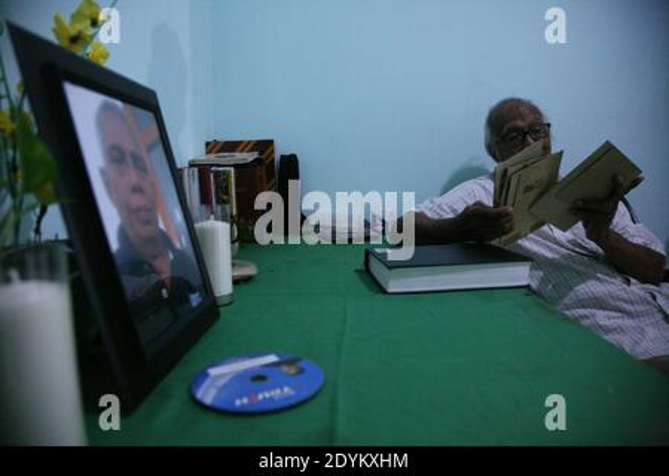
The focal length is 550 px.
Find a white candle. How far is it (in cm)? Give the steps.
Position in the image: (217, 256)
Edge pixels: (210, 220), (225, 302)
Apparent size = √((225 - 210)² + (302 - 220)²) = 83 px
Actual size ≈ 10.5 cm
Distance from the camera = focal length × actual size / apparent size = 550 × 10.5 / 83 = 69.6 cm
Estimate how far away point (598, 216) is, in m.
0.94
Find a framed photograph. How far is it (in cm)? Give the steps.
Position in the image: (119, 210)
Edge pixels: (69, 52), (170, 368)
Apparent size = √((170 - 69)² + (368 - 52)²) = 332 px
Actual size ≈ 30.1 cm
Distance from the camera = focal length × actual size / apparent size = 550 × 30.1 / 332 = 49.9 cm
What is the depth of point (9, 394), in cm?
38.9
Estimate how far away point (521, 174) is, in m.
0.93
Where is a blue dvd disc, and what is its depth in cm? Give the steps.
Position in the image: (257, 383)
Edge pixels: (191, 388), (323, 377)
Apparent size = √((323 - 191)² + (388 - 377)²) = 132 px
Actual size ≈ 12.2 cm
Distance from the camera = focal length × actual size / apparent size = 550 × 12.2 / 132 = 50.8 cm
